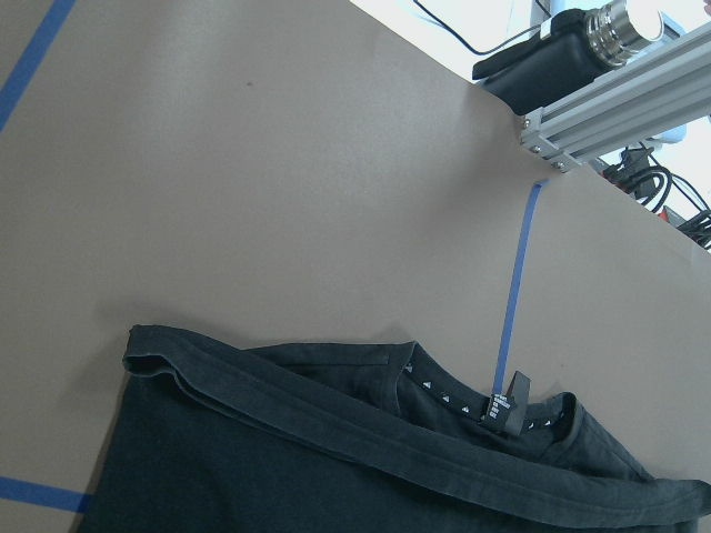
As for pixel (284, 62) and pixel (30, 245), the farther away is pixel (284, 62).
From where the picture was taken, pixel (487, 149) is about 47.5 cm away.
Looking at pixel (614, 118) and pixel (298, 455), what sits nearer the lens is pixel (298, 455).
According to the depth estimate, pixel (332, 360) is 36.3 cm from the camera.
